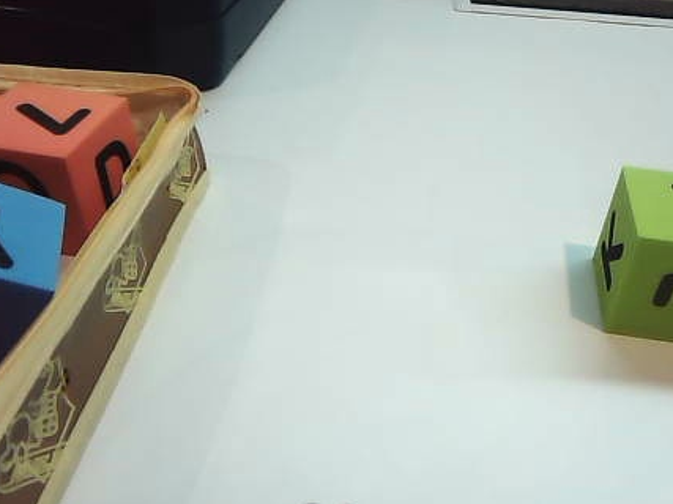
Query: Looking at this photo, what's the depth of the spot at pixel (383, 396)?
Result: About 264 millimeters from the camera.
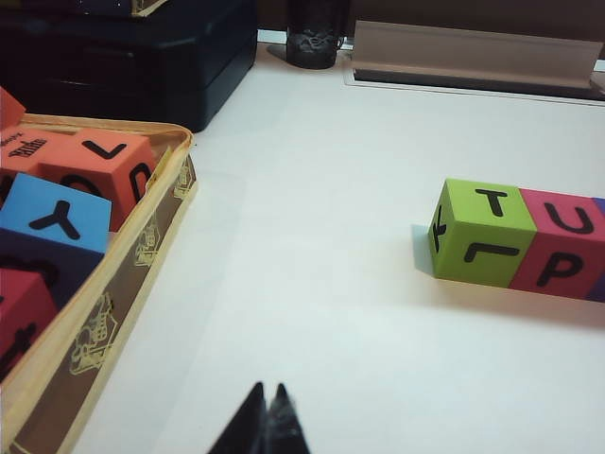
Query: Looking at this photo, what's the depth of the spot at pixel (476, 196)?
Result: About 290 millimeters from the camera.
